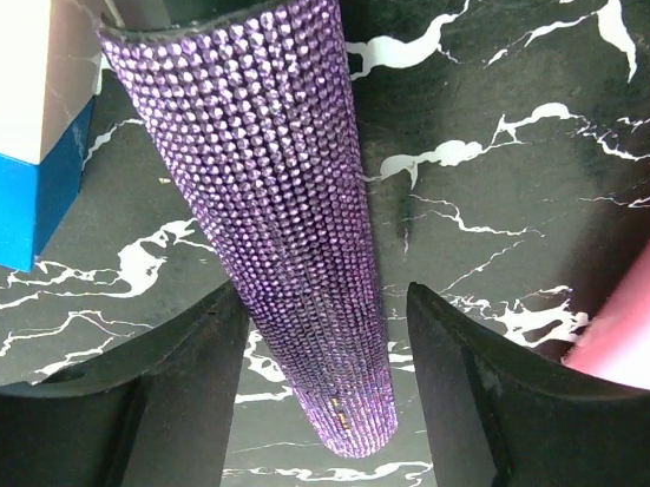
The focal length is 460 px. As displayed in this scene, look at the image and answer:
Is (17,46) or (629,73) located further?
(629,73)

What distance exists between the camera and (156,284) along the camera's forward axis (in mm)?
172

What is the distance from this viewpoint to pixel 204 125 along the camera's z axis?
0.262ft

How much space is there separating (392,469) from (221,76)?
11.64 inches

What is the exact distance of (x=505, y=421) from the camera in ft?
0.21

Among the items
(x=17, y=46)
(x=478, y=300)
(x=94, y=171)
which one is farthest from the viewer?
(x=478, y=300)

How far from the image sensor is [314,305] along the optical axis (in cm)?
11.8

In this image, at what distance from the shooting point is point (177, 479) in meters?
0.09

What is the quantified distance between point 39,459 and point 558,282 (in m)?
0.17

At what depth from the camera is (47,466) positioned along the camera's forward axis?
0.05 m

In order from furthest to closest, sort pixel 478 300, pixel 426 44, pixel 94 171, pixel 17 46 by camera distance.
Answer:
pixel 478 300 > pixel 94 171 > pixel 426 44 > pixel 17 46

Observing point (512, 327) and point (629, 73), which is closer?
point (629, 73)

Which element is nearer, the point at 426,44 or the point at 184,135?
the point at 184,135

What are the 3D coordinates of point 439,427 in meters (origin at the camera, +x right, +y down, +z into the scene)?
(0.026, 0.042, 0.104)

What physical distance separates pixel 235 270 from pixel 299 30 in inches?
2.32

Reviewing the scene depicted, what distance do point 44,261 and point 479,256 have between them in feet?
0.50

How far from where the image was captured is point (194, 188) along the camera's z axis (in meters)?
0.09

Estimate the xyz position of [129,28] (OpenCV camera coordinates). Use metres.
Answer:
(-0.031, -0.034, 0.072)

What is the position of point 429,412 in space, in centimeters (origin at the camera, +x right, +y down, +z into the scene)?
(2.6, 4.2, 11.5)

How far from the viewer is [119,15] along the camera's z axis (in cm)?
7.2

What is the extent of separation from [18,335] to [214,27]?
0.19m

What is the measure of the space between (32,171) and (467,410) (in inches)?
3.89

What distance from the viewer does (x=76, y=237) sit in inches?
6.14
